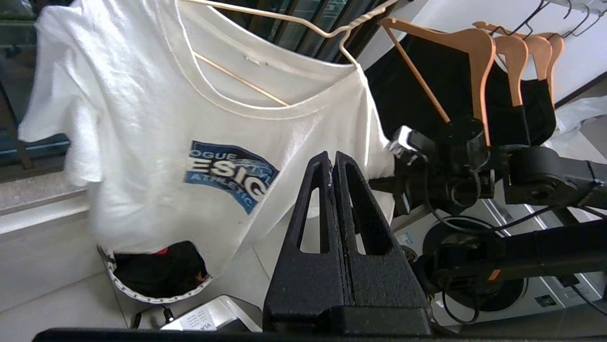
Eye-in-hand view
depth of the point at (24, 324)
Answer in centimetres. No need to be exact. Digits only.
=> 107
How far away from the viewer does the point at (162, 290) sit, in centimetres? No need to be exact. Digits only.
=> 106
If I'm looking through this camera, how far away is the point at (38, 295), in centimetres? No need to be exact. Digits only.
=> 112
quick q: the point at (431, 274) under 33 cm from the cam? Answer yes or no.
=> No.
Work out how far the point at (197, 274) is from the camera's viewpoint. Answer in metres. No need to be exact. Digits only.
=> 1.12
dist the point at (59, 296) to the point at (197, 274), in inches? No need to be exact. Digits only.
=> 21
